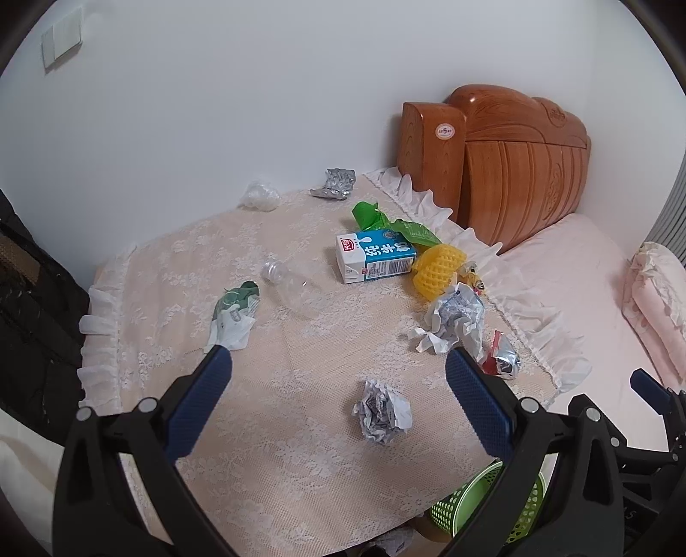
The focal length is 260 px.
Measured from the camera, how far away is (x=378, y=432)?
22.0 centimetres

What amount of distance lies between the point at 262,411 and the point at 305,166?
1.523 ft

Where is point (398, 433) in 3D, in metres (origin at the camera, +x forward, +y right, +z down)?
(0.243, 0.064, 0.165)

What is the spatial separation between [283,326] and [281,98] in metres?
0.40

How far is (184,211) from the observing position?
1.512ft

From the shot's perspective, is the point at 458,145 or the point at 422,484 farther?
the point at 458,145

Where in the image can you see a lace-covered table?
(275, 429)

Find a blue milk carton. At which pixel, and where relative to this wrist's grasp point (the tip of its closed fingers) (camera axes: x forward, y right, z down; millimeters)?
(375, 256), offset (229, 51, -66)

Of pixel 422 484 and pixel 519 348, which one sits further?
pixel 519 348

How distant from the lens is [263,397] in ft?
0.90

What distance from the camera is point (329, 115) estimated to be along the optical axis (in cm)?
45.7

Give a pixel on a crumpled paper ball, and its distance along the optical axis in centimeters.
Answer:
[382,412], 22.0 centimeters

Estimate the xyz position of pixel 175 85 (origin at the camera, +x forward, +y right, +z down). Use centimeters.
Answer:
(28.7, -27.2, -32.5)

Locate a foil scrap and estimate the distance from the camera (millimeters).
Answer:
[337,184], 548 millimeters

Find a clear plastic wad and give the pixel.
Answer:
(260, 197)

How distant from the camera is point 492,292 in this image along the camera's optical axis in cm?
35.7

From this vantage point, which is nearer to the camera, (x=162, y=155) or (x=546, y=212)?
(x=162, y=155)

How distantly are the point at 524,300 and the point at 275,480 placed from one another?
1.345 ft

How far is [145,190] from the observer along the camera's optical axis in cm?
38.8

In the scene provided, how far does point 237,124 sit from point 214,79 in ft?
0.34

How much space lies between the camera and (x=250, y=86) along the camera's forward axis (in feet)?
1.16

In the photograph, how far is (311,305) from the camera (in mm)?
358
